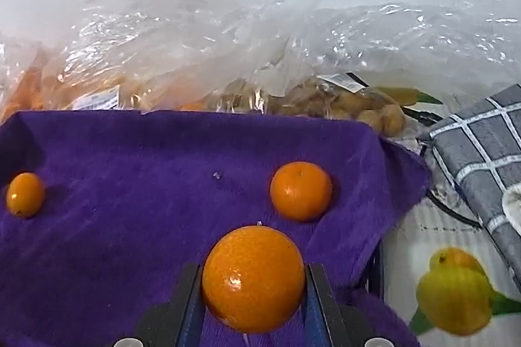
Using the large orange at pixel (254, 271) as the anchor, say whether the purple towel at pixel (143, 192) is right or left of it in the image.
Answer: left
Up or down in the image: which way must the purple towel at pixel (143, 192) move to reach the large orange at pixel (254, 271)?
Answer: down
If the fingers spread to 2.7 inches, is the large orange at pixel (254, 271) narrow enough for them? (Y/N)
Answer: Y
